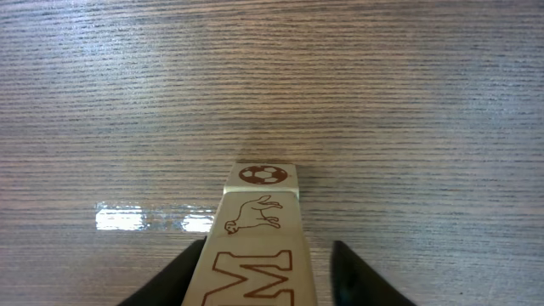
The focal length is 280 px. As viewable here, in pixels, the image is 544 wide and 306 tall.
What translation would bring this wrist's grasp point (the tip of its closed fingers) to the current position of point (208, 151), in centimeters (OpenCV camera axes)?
(-3.0, -3.5, 4.4)

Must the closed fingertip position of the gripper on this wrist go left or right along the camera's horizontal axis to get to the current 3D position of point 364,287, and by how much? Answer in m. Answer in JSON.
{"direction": "right", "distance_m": 0.022}

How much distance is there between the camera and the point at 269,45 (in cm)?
12.1

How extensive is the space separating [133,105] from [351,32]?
10.6 centimetres

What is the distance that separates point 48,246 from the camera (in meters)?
0.16

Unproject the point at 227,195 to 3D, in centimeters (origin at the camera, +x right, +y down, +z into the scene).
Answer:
(-1.7, 1.7, 11.0)

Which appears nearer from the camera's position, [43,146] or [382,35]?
[382,35]

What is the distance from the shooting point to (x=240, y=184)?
0.383 ft

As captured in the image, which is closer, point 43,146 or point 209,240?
point 209,240

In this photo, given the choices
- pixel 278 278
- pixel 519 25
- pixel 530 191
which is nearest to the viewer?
pixel 278 278

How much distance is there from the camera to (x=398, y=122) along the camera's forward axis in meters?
0.13

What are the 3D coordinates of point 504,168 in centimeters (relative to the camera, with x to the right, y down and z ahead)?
(11.7, 0.8, 13.5)

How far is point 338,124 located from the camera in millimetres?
131

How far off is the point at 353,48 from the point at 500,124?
79 millimetres

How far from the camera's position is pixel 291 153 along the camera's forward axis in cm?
13.7

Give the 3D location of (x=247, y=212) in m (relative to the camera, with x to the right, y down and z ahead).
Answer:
(-0.008, 0.022, 0.099)

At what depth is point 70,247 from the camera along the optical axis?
16.2cm

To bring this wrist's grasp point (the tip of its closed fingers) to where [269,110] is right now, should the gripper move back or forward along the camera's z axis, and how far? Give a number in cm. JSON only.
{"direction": "forward", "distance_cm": 3.6}

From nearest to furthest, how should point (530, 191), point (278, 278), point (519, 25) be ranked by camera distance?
point (278, 278) → point (519, 25) → point (530, 191)

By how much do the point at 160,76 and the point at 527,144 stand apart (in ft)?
0.58

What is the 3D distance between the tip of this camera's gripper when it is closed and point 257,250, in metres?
0.02

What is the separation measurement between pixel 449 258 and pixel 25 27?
24.3 cm

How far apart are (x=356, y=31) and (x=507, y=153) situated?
3.74 inches

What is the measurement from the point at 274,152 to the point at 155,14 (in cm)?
8.2

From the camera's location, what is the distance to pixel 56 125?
13.7 cm

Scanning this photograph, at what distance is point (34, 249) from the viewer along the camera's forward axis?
0.16 m

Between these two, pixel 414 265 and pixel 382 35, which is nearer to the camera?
pixel 382 35
